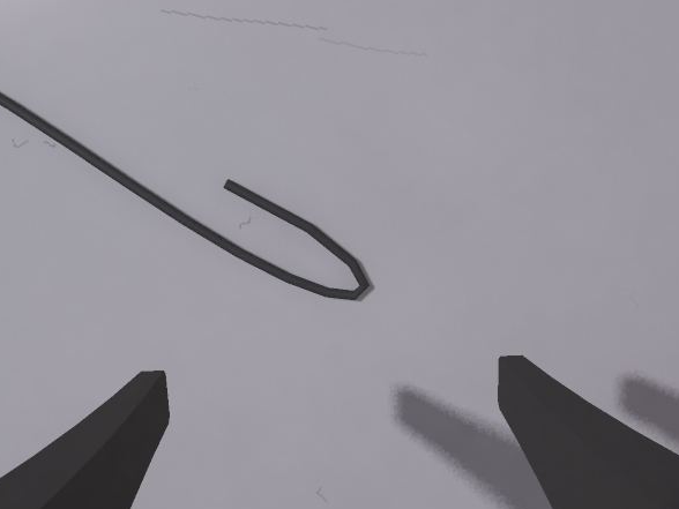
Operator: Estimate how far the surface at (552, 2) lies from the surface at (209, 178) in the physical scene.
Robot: 0.116 metres
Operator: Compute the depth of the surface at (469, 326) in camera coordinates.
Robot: 0.203 metres
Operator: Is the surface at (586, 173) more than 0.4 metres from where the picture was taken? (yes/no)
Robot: No
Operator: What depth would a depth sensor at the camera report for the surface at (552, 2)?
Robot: 0.180 metres
